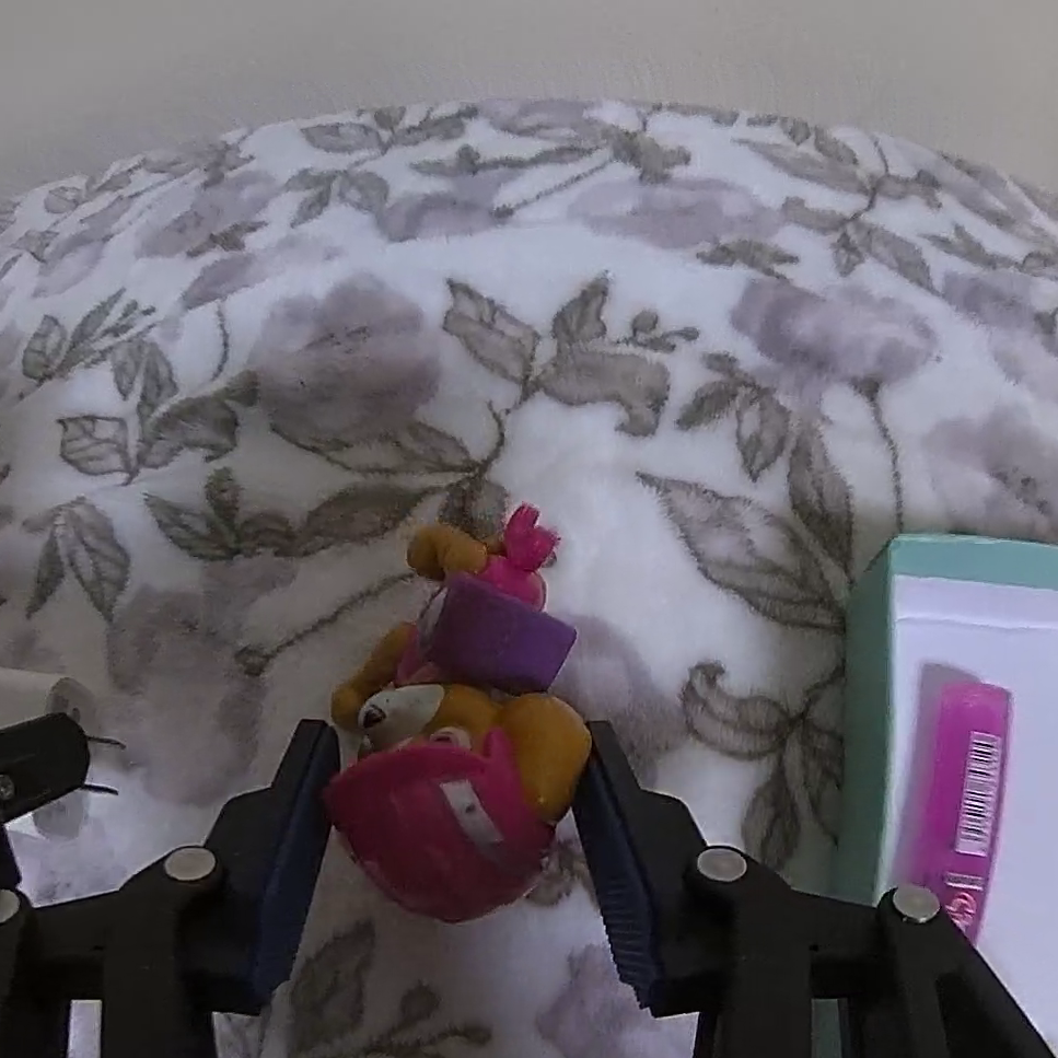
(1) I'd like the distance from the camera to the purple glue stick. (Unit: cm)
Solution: 10 centimeters
